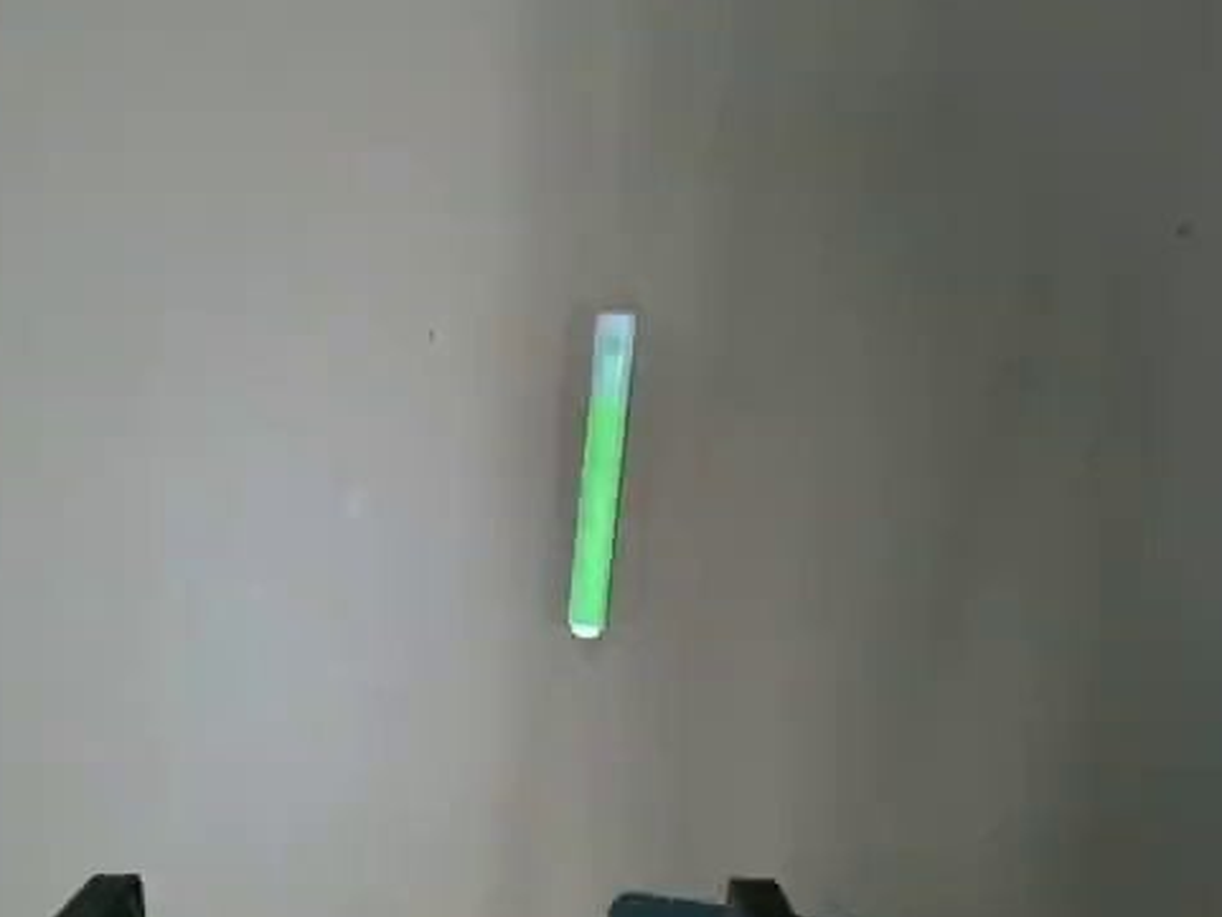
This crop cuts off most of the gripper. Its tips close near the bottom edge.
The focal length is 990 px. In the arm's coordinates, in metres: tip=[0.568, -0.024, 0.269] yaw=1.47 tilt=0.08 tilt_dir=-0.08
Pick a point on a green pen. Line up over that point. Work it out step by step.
Green pen: at (603, 478)
Going straight down, the gripper lands at: (484, 564)
Gap right in the image ~ 0.049 m
Gap up in the image ~ 0.036 m
Image right, in the arm's axes = (cos(yaw), sin(yaw)) = (cos(1.47), sin(1.47)) = (0.101, 0.995)
Image up, in the arm's axes = (-sin(yaw), cos(yaw)) = (-0.995, 0.101)
Move = gap right * image right + gap up * image up = 0.049 * (0.101, 0.995) + 0.036 * (-0.995, 0.101) = (-0.031, 0.052) m
Target = tip + move = (0.568, -0.024) + (-0.031, 0.052) = (0.537, 0.028) m
Length of the move = sqrt((-0.031)**2 + 0.052**2) = 0.061 m
Lined up before moving (within 0.02 m)? 0.061 >= 0.02, so no
